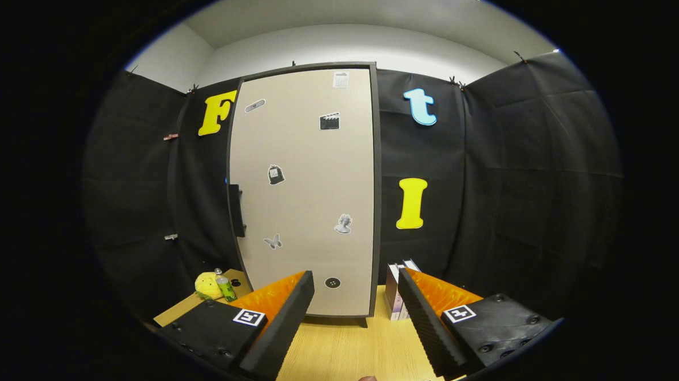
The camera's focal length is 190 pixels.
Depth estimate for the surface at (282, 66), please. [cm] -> 90.5cm
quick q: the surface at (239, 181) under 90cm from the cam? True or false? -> True
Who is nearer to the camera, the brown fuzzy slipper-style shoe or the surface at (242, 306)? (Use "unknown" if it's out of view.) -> unknown
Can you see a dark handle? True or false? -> True
